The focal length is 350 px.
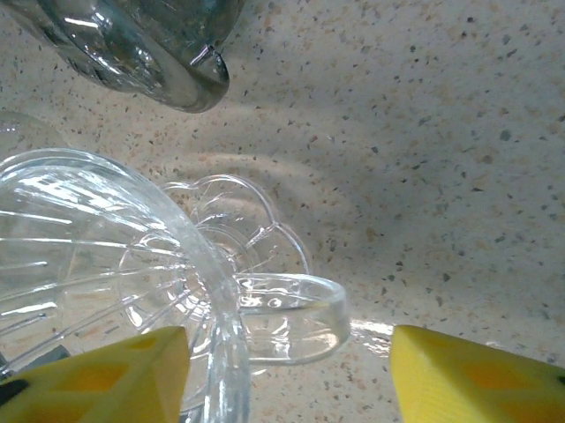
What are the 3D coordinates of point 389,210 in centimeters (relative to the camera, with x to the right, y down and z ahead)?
(4.3, -0.2, 14.1)

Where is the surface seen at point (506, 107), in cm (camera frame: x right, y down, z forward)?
(8.1, -3.9, 12.4)

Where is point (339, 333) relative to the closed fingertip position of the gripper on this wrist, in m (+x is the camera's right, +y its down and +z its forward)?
(0.023, 0.017, 0.058)

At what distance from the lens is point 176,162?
0.557ft

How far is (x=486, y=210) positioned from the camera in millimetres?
130

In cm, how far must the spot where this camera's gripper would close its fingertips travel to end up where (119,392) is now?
4.5

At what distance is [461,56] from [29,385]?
6.19 inches

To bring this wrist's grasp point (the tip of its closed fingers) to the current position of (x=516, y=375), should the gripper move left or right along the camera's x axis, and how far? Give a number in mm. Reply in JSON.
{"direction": "right", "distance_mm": 43}

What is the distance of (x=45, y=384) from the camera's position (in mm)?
63

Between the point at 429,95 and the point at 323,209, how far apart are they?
61mm

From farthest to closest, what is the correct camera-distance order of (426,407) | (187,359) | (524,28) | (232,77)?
(232,77) → (524,28) → (187,359) → (426,407)

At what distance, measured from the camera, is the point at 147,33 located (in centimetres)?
8.6

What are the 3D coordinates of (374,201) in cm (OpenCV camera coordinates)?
(3.7, -0.6, 14.2)

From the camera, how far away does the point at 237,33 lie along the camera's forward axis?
153mm

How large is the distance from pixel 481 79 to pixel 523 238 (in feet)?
0.199

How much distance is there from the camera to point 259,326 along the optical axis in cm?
16.1

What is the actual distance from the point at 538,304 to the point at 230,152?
13.9 centimetres

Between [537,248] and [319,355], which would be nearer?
[537,248]

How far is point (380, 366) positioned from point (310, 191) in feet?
0.267

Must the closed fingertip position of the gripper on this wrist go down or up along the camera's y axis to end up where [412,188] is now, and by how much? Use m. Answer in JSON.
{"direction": "up", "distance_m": 0.045}

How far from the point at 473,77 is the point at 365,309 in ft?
0.329

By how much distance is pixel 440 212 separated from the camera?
0.135 meters

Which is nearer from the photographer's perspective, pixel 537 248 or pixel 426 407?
pixel 426 407

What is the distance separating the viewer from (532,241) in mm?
126

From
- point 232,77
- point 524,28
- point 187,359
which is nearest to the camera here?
point 187,359

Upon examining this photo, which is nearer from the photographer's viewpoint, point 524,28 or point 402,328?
point 402,328

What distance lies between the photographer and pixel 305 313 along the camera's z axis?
0.493 ft
